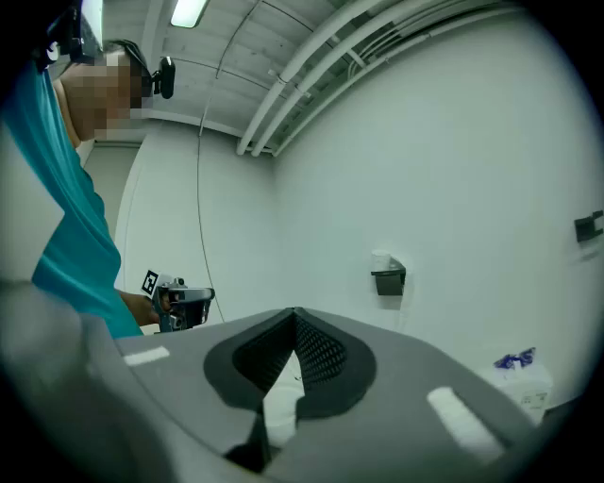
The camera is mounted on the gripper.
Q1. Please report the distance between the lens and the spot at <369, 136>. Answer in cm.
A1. About 78.8 cm

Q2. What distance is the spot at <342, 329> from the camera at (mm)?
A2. About 76 mm

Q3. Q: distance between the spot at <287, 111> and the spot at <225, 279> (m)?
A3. About 1.585 m

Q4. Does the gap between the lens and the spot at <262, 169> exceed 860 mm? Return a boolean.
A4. True

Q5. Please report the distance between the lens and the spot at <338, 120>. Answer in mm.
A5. About 969 mm

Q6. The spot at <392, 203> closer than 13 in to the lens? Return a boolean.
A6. False

